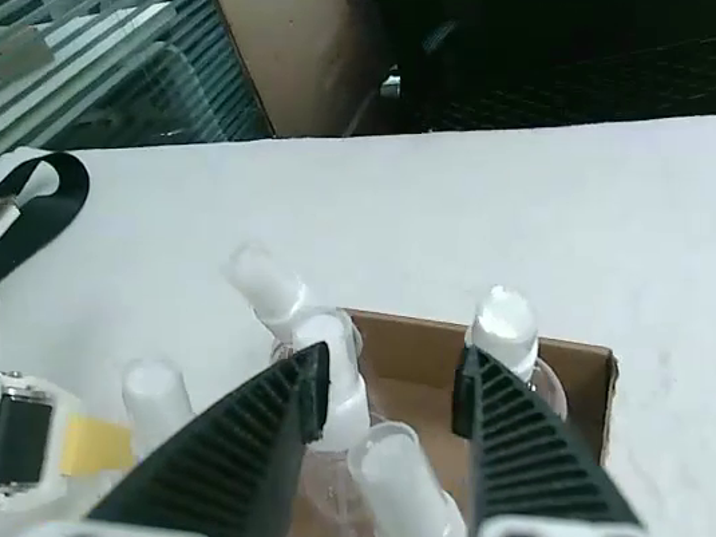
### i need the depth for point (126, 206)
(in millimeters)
Approximately 554 mm

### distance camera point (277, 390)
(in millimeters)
Approximately 119 mm

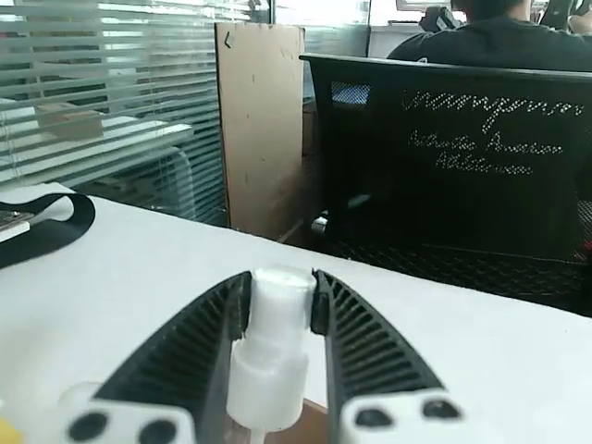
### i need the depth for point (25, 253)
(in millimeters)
Approximately 490 mm

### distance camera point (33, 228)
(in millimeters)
Approximately 530 mm

